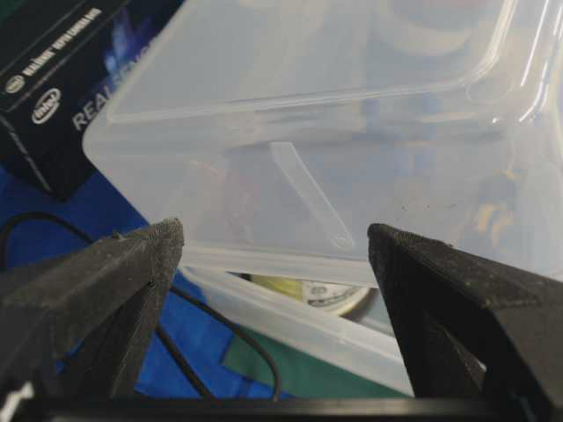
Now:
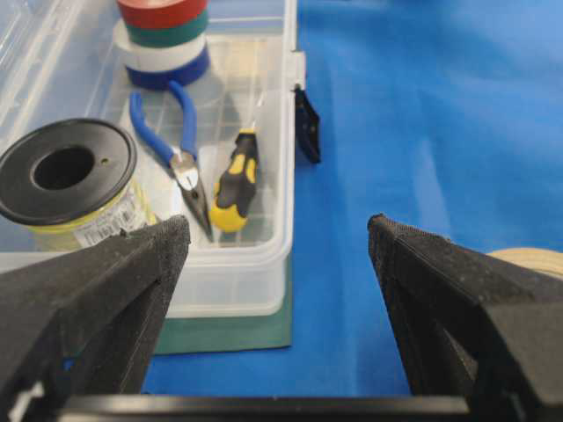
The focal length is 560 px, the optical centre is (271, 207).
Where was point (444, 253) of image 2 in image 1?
on the gripper
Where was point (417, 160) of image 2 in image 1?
out of view
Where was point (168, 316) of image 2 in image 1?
[360, 376]
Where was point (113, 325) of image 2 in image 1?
on the gripper
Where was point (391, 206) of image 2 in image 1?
out of view
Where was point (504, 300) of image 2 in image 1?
on the gripper
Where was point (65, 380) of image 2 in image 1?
on the gripper
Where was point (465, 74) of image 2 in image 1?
out of view
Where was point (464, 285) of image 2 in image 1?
on the gripper
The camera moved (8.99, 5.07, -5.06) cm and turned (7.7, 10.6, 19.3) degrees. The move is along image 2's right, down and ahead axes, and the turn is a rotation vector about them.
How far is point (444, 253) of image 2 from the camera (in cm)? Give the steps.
Same point in image 1: it moves with the camera, so can't triangulate
Depth by eye ~ 12.2 cm
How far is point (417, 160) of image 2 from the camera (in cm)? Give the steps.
Same point in image 1: out of view, so can't triangulate
Depth by eye ~ 41.6 cm
